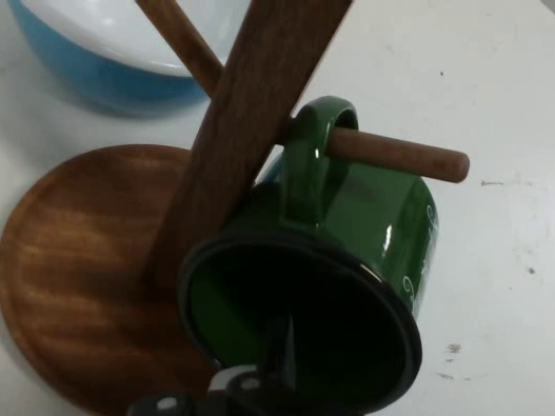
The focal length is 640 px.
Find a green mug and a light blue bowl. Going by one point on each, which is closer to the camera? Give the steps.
Green mug: pixel (328, 246), depth ≈ 20.1 cm
Light blue bowl: pixel (133, 84), depth ≈ 30.7 cm
Compare the depths: 20.1 < 30.7
Closer: green mug
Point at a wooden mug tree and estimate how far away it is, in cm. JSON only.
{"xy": [98, 239], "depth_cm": 29.9}
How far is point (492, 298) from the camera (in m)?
0.406
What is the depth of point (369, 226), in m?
0.217
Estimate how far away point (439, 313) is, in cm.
38.2
